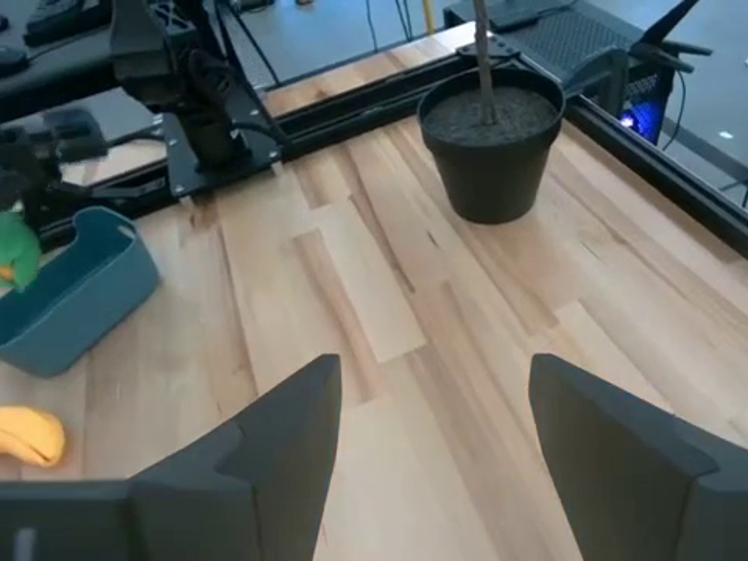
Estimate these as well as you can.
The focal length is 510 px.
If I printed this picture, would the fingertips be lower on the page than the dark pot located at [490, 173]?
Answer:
Yes
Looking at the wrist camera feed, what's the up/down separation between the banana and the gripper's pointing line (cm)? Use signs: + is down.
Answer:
+17.4
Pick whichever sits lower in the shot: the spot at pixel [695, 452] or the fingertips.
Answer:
The spot at pixel [695, 452]
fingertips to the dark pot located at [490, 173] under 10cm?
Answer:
No
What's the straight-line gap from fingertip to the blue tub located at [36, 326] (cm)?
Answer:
40.4
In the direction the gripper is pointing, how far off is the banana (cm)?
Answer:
20.9
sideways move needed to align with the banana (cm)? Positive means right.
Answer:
-28.6
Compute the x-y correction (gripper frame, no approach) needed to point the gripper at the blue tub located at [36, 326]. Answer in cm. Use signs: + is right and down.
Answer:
-29.0, +11.3
